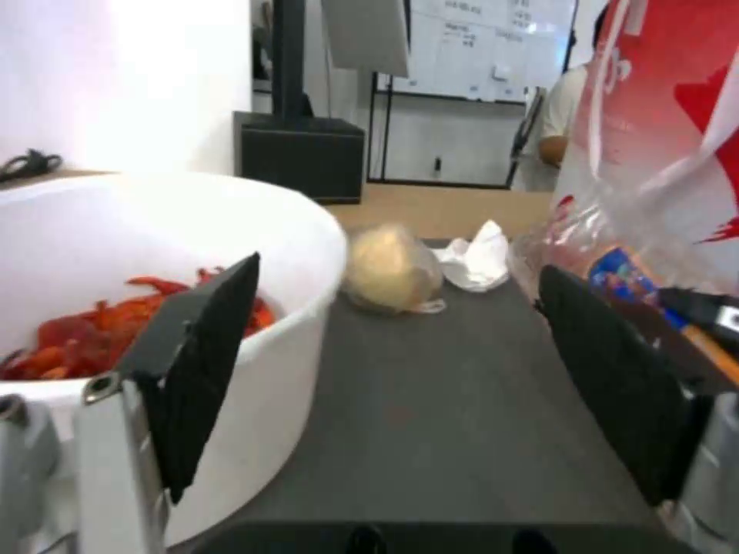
Is the gap between the camera and the bowl at pixel (154,254) smaller than 18 centimetres?
nope

Measured from the camera, is the surface at (410,81) farther than the surface at (302,138)?
yep

From where this photo was taken, how far away is the surface at (229,466)? I need it in cm. Number only.
17.1

Q: distance between the bowl at pixel (154,254) and the surface at (198,111)? I need it in cm. Number only.
43.4

Looking at this photo, what's the depth of the surface at (477,107)? I need it in cm. Number only.
318.8

Distance of the surface at (690,182) from the lens? I need it in cm. Number only.
31.2

Q: distance between the surface at (410,81) and the surface at (477,107)? I need it in cm. Number only.
74.1

how far away is the surface at (198,112) from the camera in this shot
I need it in cm. Number only.
65.8

